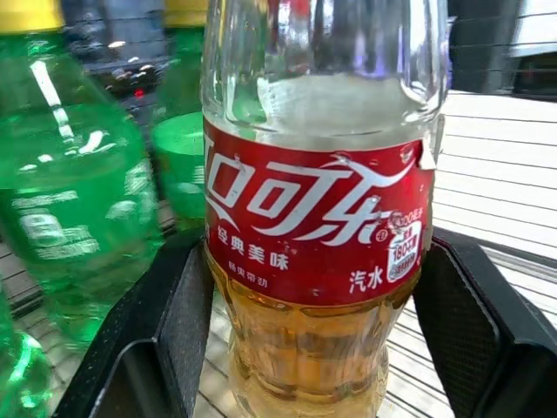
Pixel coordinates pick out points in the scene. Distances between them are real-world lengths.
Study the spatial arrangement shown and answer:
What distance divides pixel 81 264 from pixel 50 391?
7.2cm

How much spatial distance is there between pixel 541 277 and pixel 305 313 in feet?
0.743

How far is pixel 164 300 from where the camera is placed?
0.063 meters

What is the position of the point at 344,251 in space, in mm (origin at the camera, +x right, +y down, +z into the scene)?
(12, 7, 61)

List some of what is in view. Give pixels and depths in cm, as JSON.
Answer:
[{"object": "bottle", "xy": [318, 226], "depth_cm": 6.0}]

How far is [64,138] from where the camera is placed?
130mm

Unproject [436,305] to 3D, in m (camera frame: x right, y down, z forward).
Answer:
(0.035, 0.021, 0.076)

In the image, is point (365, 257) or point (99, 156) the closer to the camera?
point (365, 257)

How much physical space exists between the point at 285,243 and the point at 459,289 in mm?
36

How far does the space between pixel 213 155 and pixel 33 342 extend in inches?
6.51

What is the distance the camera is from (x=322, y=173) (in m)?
0.058

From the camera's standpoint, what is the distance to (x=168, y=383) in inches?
2.48

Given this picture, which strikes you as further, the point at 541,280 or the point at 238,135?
the point at 541,280

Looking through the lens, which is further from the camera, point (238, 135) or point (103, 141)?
point (103, 141)

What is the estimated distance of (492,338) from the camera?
0.058 m

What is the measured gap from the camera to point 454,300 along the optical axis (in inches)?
2.70

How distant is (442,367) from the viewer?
0.076 meters

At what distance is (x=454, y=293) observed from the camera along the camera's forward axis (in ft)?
0.225
